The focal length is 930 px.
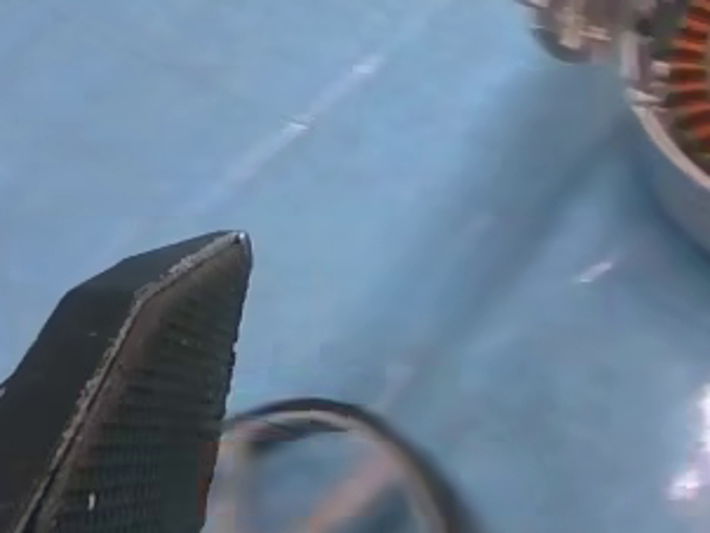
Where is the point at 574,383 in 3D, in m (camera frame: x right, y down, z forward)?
(0.042, 0.023, 0.178)

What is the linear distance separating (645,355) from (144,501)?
120mm

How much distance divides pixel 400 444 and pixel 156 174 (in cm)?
9.8

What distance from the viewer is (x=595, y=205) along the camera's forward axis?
19.5cm

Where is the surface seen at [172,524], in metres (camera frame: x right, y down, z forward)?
(-0.016, 0.023, 0.087)

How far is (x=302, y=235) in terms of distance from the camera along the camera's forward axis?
8.45 inches

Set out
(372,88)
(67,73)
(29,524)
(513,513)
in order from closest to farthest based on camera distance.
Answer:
(29,524), (513,513), (372,88), (67,73)

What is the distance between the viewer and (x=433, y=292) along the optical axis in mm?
197

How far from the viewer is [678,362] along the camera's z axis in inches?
6.81

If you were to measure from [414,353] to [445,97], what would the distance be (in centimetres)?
6.6

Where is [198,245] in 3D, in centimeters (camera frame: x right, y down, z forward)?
(-1.6, -0.2, 9.8)

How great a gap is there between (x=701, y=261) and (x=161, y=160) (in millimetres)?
133

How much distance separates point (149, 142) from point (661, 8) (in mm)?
131

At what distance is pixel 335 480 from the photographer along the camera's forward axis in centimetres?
18.2

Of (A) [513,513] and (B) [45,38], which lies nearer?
(A) [513,513]

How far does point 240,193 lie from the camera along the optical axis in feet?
0.740

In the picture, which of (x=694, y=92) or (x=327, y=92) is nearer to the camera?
(x=694, y=92)

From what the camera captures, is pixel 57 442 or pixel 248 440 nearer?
pixel 57 442

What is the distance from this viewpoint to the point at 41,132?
0.256m

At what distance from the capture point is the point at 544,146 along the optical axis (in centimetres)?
20.6

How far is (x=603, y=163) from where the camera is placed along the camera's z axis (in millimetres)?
200

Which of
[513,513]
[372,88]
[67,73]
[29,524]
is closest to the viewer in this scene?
[29,524]
